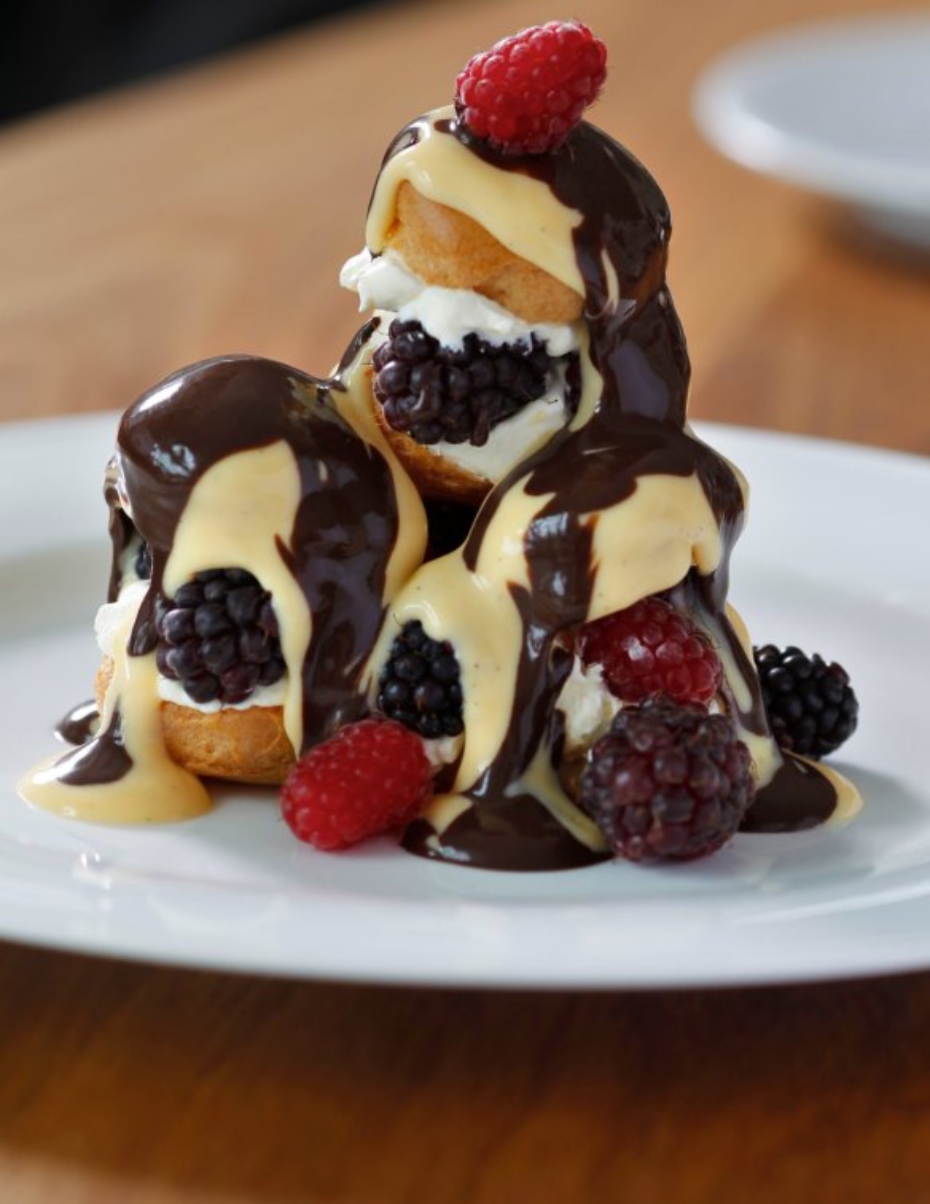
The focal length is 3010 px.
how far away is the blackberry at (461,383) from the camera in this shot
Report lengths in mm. Approx. 457 mm
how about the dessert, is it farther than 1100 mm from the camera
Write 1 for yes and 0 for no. 0
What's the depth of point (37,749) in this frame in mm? Approx. 493 mm
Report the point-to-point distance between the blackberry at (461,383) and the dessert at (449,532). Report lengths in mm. Approx. 35 mm
